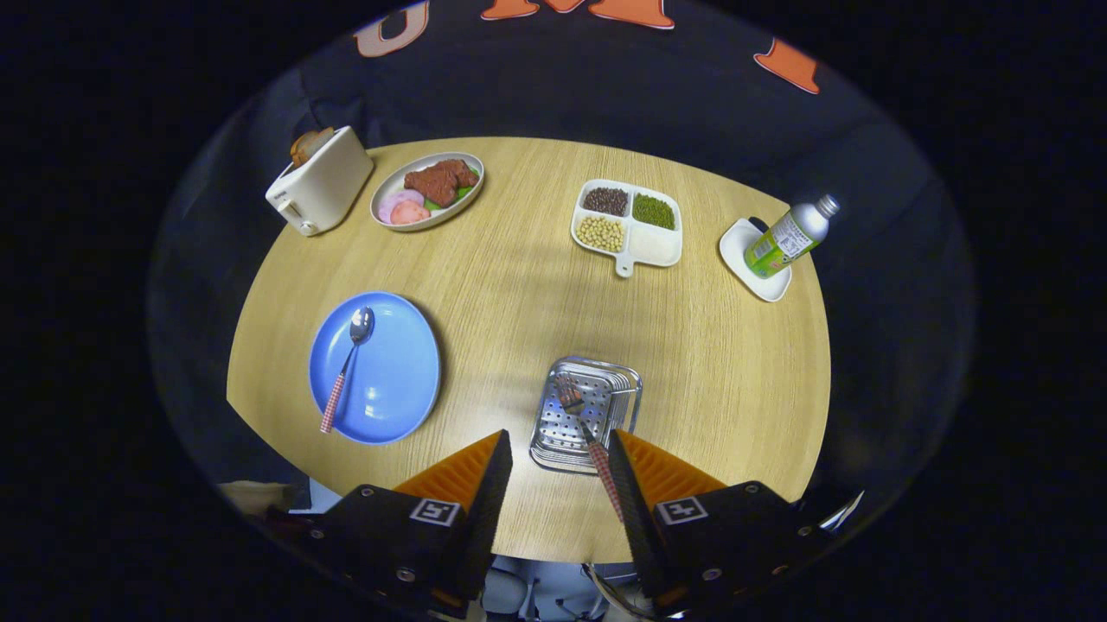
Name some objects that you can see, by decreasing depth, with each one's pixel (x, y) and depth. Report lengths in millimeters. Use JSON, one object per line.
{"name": "pink tomato slice", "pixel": [406, 212], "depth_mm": 350}
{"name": "white divided plate", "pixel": [732, 245], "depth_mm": 347}
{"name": "white divided plate", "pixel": [668, 244], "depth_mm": 334}
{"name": "spoon with checkered handle", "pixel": [362, 322], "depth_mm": 290}
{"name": "blue plate", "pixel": [393, 377], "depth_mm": 280}
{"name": "metal strainer tray", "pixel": [610, 392], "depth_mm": 275}

